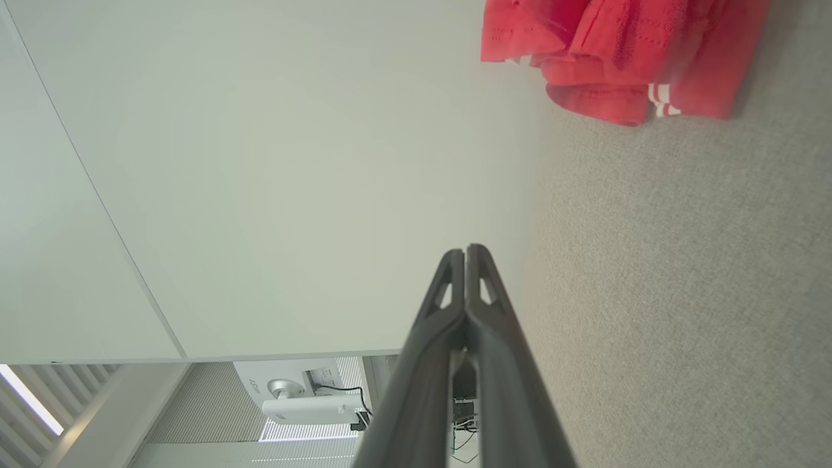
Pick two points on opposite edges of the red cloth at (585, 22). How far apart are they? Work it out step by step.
Real size ≈ 14.5 cm
Edge pixels: (484, 22), (762, 22)
Apparent size = 762 - 484 = 278 px
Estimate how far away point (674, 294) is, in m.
0.194
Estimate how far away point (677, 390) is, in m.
0.195
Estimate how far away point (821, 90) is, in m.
0.120
